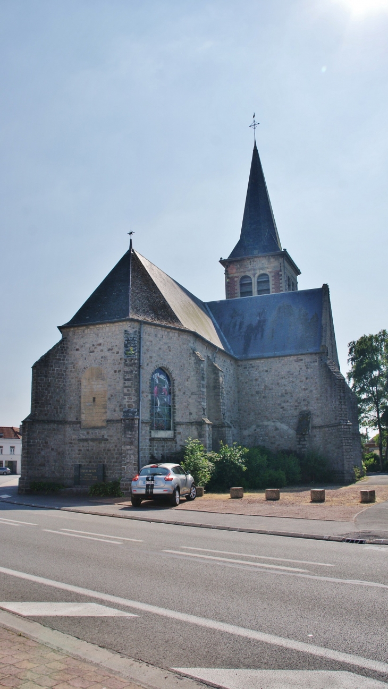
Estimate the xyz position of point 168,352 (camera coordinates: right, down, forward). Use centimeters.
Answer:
(-110, 36, 2142)

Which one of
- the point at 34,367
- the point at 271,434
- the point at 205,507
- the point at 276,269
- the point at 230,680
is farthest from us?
the point at 276,269

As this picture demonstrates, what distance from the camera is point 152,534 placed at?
9.60 metres

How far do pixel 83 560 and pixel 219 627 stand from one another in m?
3.37

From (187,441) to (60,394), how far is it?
5765 mm

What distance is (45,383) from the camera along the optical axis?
823 inches

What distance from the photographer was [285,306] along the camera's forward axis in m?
30.5

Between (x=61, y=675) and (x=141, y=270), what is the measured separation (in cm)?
2073

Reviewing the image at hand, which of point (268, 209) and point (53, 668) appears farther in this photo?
point (268, 209)

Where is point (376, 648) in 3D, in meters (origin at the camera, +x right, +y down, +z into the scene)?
(1.36, 2.28, 3.76)

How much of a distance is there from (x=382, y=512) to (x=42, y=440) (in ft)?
45.0

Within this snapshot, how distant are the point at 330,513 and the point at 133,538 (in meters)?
5.53

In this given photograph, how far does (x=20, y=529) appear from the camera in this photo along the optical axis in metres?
10.4

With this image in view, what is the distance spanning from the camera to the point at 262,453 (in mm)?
24953

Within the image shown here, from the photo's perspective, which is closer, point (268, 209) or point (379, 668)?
point (379, 668)

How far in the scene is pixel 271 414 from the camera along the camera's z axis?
89.5 feet

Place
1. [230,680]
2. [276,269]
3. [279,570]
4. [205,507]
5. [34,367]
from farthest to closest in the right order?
1. [276,269]
2. [34,367]
3. [205,507]
4. [279,570]
5. [230,680]

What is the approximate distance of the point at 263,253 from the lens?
117ft

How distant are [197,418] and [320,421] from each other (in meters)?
7.44

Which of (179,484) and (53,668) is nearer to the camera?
(53,668)

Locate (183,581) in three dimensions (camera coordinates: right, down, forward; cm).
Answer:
(-13, 274, 581)

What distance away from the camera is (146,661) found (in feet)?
11.8

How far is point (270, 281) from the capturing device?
115 feet
